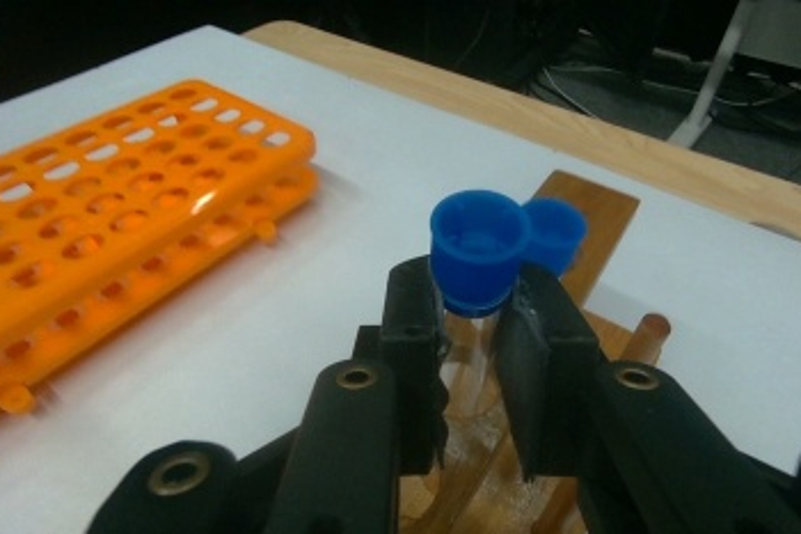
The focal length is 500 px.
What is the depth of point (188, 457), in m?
0.058
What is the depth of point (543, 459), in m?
0.079
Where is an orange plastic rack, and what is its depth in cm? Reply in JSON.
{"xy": [90, 218], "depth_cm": 23.4}
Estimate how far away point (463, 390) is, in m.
0.093
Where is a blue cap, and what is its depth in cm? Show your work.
Position in the image: (481, 223)
Edges: (480, 191), (480, 315)
Apparent span = 315 - 191 = 124 px
Physical span ~ 2.0 cm
Depth = focal length * physical span / apparent span = 500 * 2.0 / 124 = 8.1 cm
